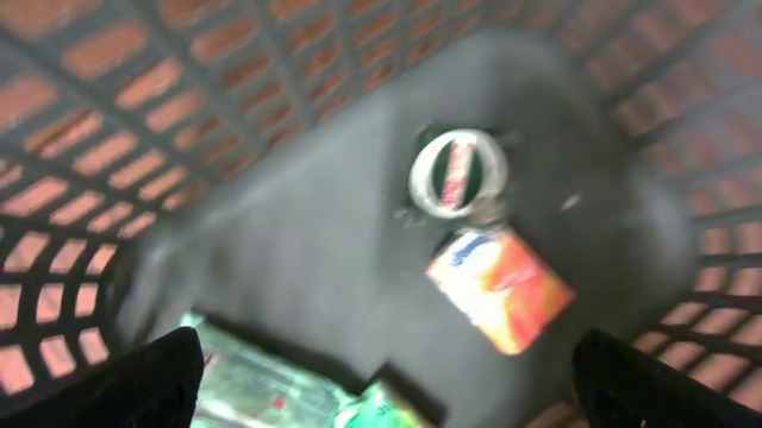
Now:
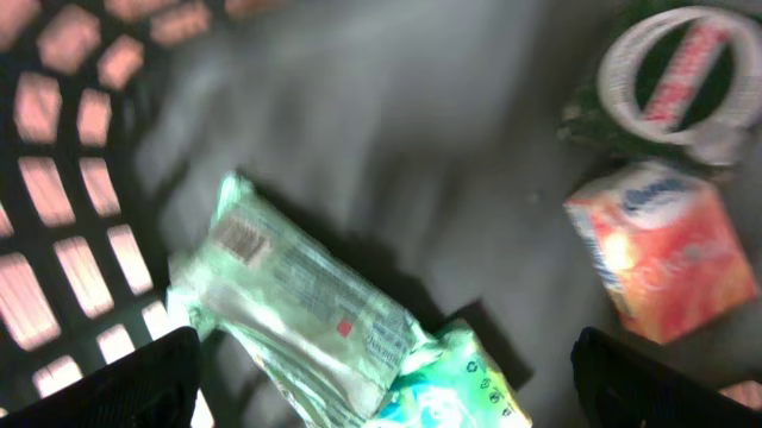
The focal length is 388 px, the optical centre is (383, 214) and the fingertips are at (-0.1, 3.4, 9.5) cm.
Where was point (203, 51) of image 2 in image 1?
[155, 235]
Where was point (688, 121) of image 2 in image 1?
[467, 199]
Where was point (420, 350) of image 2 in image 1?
[345, 409]
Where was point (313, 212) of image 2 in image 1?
[251, 325]
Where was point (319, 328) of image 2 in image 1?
[260, 408]
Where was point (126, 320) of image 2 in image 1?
out of view
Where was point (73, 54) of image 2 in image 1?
[72, 263]
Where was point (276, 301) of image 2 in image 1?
[224, 395]
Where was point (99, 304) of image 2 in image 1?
out of view
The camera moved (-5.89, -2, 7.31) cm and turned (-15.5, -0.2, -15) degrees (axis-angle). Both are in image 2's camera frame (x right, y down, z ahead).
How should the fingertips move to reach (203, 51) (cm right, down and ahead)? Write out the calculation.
Same point in image 1: (155, 235)
Lens distortion: small
With the camera's turn undone = (155, 235) rotated by (15.5, 0.2, 15) degrees = (163, 67)
Parallax in x = 163 − 203 = -40 px
Pixels from centre = 163 − 383 = -220 px
Depth = (focal length × move right − pixels from centre × move ahead) ÷ parallax = (388 × (-5.89) − (-220) × 7.31) ÷ (-40) = (-2285.32 − (-1608.2)) ÷ (-40) = -677.12 ÷ (-40) = 16.9 cm
Right of the camera = (x − centre x) × depth ÷ focal length = (203 − 383) × 16.9 ÷ 388 = -7.8 cm
Down from the camera = (y − centre y) × depth ÷ focal length = (51 − 214) × 16.9 ÷ 388 = -7.1 cm
Offset = (right, down, depth) − fingertips = (-7.8, -7.1, 16.9) − (-0.1, 3.4, 9.5) = (-7.7, -10.5, 7.4) cm
Would closing now pinch that exact spot? no
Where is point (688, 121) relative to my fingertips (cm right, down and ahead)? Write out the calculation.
Same point in image 1: (467, 199)
Lens distortion: small
With the camera's turn undone = (467, 199) rotated by (15.5, 0.2, 15) degrees = (487, 115)
Parallax in x = 487 − 688 = -201 px
Pixels from centre = 487 − 383 = 104 px
Depth = (focal length × move right − pixels from centre × move ahead) ÷ parallax = (388 × (-5.89) − 104 × 7.31) ÷ (-201) = (-2285.32 − 760.24) ÷ (-201) = -3045.56 ÷ (-201) = 15.2 cm
Right of the camera ≈ 12.1 cm
Down from the camera ≈ -3.7 cm
Offset = (right, down, depth) − fingertips = (12.1, -3.7, 15.2) − (-0.1, 3.4, 9.5) = (12.2, -7.1, 5.7) cm
Would closing now pinch that exact spot? no
